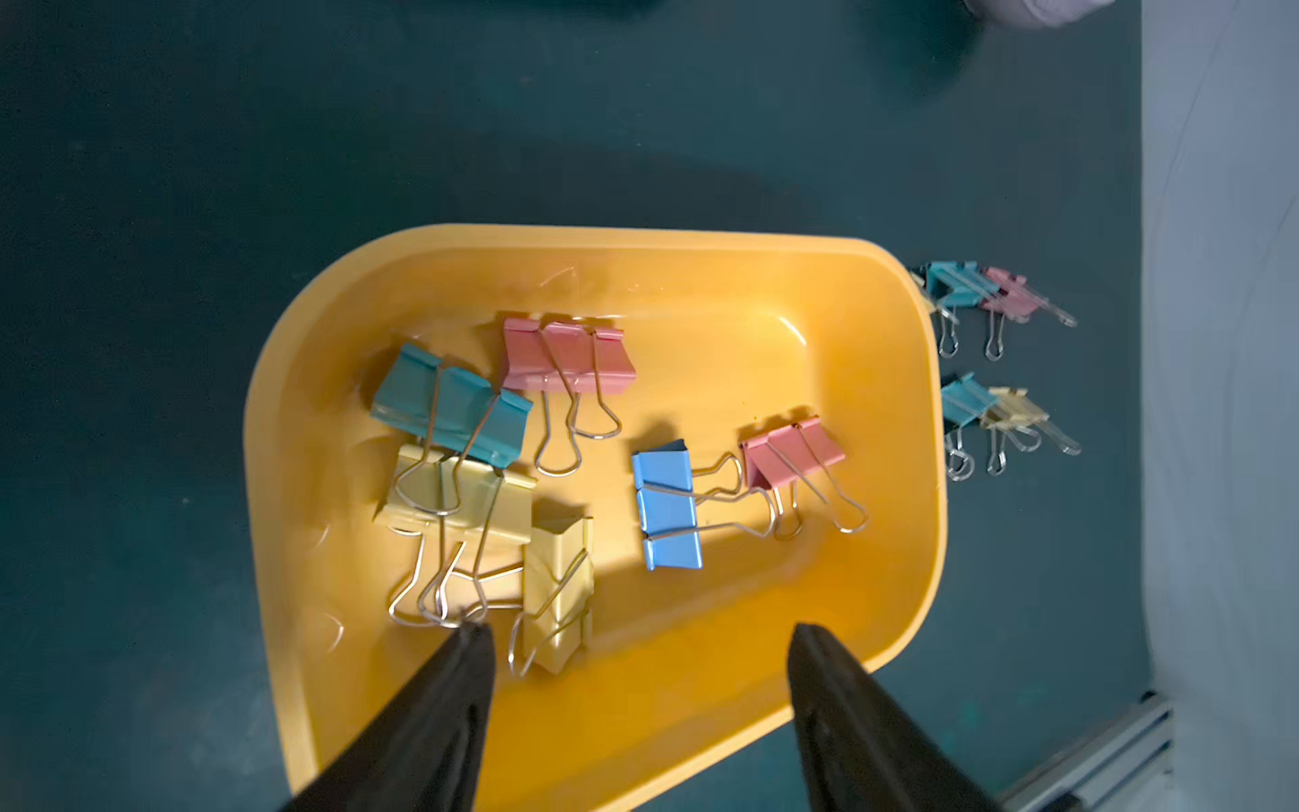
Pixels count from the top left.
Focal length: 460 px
How far is the pink clip @ [570, 355] from where the picture was taken? Tell me briefly.
Answer: Close to 7.0 in.
How far is the box from where the picture was taken? Tell me briefly.
Answer: Close to 6.9 in.
How far is the yellow clip @ [557, 590] from where the picture was taken? Tell me briefly.
Answer: Close to 6.7 in.
How far is the blue clip @ [666, 511] from where the picture was taken? Tell me briefly.
Answer: Close to 7.8 in.
How far is the teal clip @ [448, 412] from where the picture was taken? Tell me briefly.
Answer: Close to 6.2 in.
